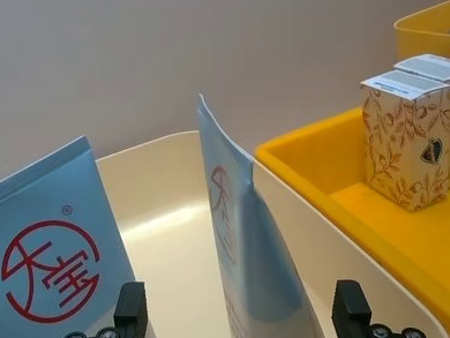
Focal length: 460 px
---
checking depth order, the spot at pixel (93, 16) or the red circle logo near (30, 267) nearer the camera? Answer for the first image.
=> red circle logo near (30, 267)
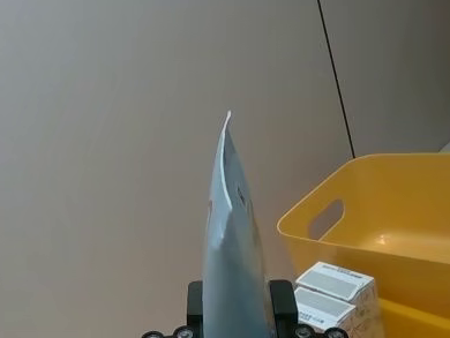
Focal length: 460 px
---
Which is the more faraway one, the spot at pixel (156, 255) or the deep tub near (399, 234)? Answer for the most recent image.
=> deep tub near (399, 234)
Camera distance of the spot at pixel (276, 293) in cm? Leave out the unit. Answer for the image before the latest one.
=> 15.4
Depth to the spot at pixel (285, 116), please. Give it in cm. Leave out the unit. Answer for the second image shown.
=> 54.9
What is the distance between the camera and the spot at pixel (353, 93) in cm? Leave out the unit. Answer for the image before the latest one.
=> 51.6
